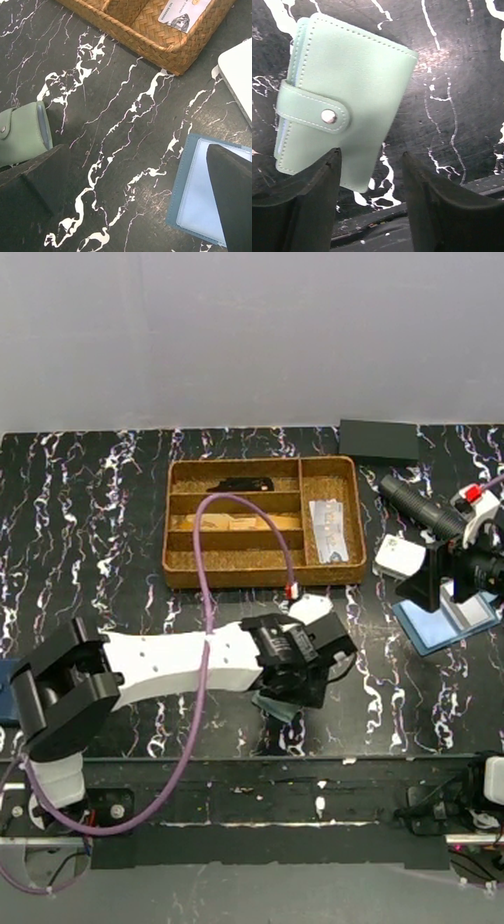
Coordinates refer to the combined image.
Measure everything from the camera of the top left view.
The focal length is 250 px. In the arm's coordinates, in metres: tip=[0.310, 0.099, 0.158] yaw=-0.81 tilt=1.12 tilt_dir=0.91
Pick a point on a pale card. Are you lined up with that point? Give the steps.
Pale card: pixel (189, 0)
Spot straight below the gripper: (169, 159)
Error right in the picture ≈ 0.035 m
Error up in the picture ≈ 0.192 m
Picture right, in the arm's axes = (cos(yaw), sin(yaw)) = (cos(-0.81), sin(-0.81)) = (0.689, -0.724)
Picture up, in the arm's axes = (-sin(yaw), cos(yaw)) = (0.724, 0.689)
Move = error right × picture right + error up × picture up = 0.035 × (0.689, -0.724) + 0.192 × (0.724, 0.689) = (0.163, 0.107) m
Goal = tip + move = (0.310, 0.099) + (0.163, 0.107) = (0.473, 0.206) m
Distance to move = √(0.163² + 0.107²) = 0.195 m
Lined up (within 0.02 m)? 0.195 ≥ 0.02, so no
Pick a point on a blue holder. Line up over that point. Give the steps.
Blue holder: pixel (201, 200)
Spot straight below the gripper: (169, 159)
Error right in the picture ≈ 0.034 m
Error up in the picture ≈ -0.044 m
Picture right, in the arm's axes = (cos(yaw), sin(yaw)) = (cos(-0.81), sin(-0.81)) = (0.689, -0.724)
Picture up, in the arm's axes = (-sin(yaw), cos(yaw)) = (0.724, 0.689)
Move = error right × picture right + error up × picture up = 0.034 × (0.689, -0.724) + (-0.044) × (0.724, 0.689) = (-0.008, -0.055) m
Goal = tip + move = (0.310, 0.099) + (-0.008, -0.055) = (0.302, 0.044) m
Distance to move = √((-0.008)² + (-0.055)²) = 0.056 m
Already lined up (within 0.02 m)? 0.056 ≥ 0.02, so no
